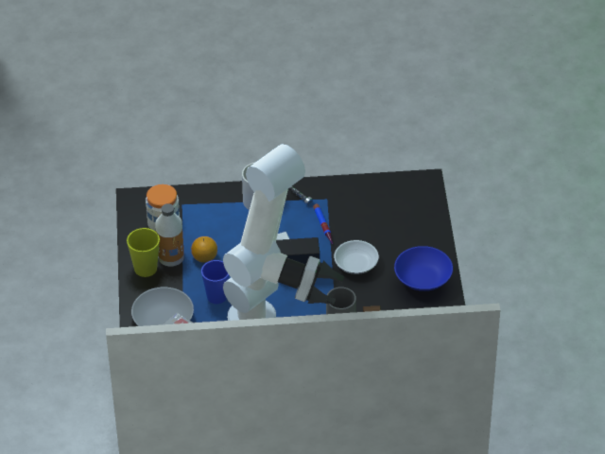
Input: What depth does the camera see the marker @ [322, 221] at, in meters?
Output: roughly 5.4 m
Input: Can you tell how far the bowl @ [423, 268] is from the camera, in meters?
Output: roughly 5.4 m
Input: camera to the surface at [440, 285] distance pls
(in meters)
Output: roughly 5.3 m
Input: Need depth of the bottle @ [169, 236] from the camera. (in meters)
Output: roughly 5.3 m
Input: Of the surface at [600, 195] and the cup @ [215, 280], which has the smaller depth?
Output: the cup @ [215, 280]
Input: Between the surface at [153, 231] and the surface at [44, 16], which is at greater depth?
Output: the surface at [44, 16]
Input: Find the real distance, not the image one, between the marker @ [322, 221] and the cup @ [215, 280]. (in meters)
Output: roughly 0.4 m
